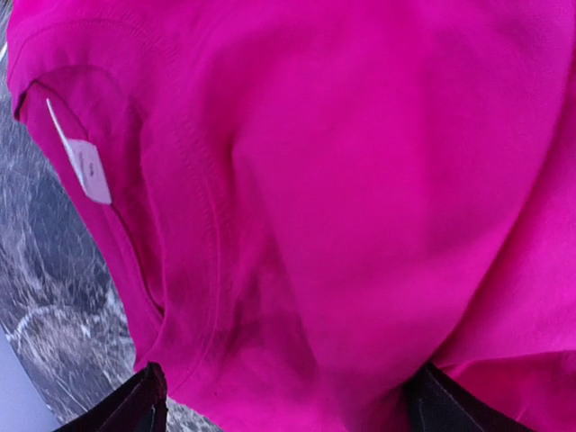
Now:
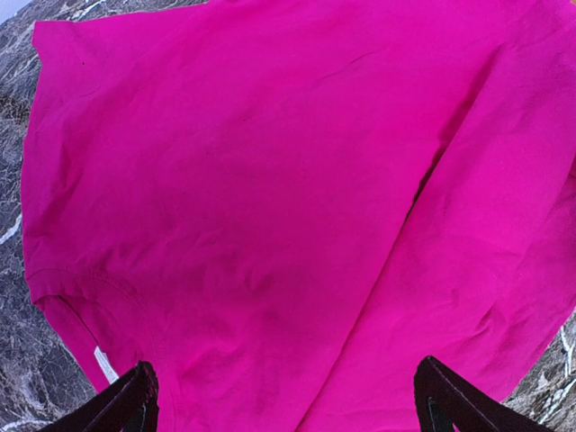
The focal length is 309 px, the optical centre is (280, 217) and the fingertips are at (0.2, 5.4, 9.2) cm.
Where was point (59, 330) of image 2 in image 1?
[46, 146]
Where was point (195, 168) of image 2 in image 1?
out of view
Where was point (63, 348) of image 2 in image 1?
[51, 174]
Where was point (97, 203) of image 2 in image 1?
out of view
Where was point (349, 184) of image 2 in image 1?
out of view
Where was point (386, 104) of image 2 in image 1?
out of view
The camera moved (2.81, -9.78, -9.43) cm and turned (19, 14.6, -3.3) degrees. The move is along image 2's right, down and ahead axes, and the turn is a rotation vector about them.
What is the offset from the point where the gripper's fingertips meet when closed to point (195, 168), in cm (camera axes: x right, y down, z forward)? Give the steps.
Match in image 1: out of view, so can't triangulate
Depth by eye ≈ 19.7 cm
Right of the camera ≈ -5.6 cm
Down from the camera ≈ -3.2 cm
Offset = (right, down, depth) − fingertips = (-5.6, -3.2, 19.7) − (0.2, 5.4, 9.2) = (-5.8, -8.6, 10.5) cm
Between the fingers? no
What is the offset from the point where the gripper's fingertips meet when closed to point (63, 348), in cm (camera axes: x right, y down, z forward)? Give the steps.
Match in image 1: (51, 174)
Lens distortion: too large to triangulate
Depth by eye ≈ 19.0 cm
Right of the camera ≈ -17.4 cm
Down from the camera ≈ 10.5 cm
Offset = (right, down, depth) − fingertips = (-17.4, 10.5, 19.0) − (0.2, 5.4, 9.2) = (-17.6, 5.1, 9.8) cm
Between the fingers? no
